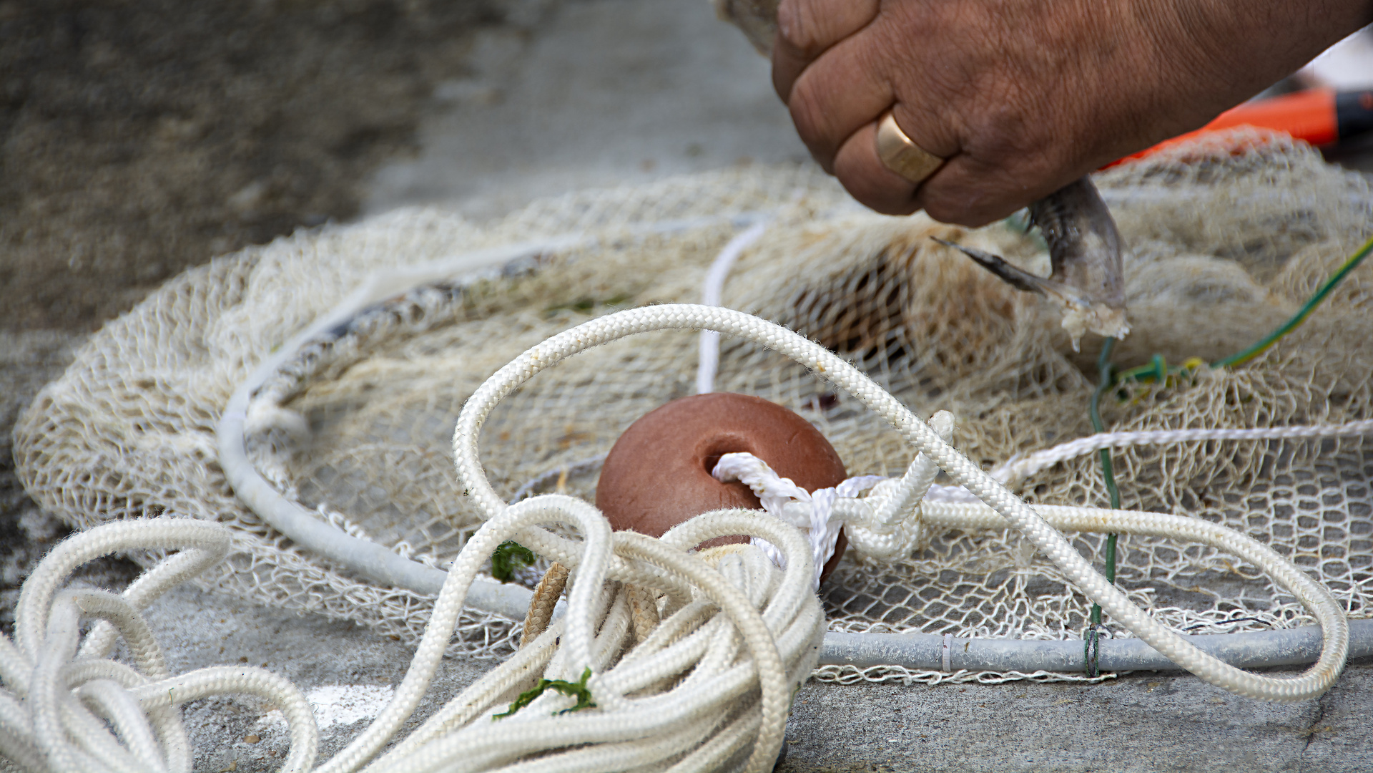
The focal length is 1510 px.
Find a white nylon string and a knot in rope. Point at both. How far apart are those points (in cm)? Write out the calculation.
White nylon string: pixel (716, 298), depth ≈ 66.4 cm
Knot in rope: pixel (796, 504), depth ≈ 45.5 cm
Offset across the image ≈ 7.6 cm
Depth offset = 66.4 − 45.5 = 20.9 cm
Straight-line distance = √(offset across the image² + depth offset²) = √(7.6² + 20.9²) = 22.2 cm
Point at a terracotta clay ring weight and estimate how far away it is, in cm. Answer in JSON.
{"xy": [689, 456], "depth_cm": 47.8}
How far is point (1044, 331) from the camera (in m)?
0.623
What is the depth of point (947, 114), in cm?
54.1
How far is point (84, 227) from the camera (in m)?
0.884
